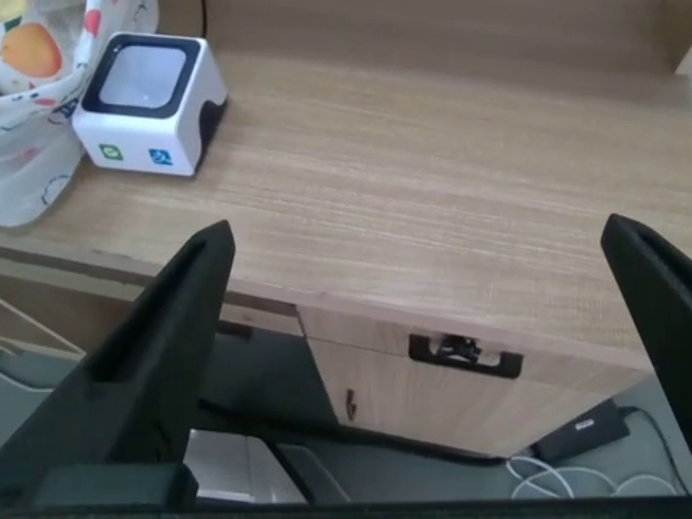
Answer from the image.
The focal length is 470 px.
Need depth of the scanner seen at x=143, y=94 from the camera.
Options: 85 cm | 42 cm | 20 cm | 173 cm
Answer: 42 cm
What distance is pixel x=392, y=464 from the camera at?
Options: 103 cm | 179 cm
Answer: 103 cm
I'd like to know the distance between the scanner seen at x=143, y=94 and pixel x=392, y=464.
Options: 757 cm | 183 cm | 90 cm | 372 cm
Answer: 90 cm
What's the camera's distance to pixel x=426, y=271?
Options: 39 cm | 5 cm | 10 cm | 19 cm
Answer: 39 cm
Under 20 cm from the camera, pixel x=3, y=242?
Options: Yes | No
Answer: No
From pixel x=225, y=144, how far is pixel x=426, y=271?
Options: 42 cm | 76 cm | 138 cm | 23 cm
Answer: 23 cm
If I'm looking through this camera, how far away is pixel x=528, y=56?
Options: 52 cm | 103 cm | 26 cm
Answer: 52 cm
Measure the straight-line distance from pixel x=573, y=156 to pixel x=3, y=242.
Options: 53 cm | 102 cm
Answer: 53 cm
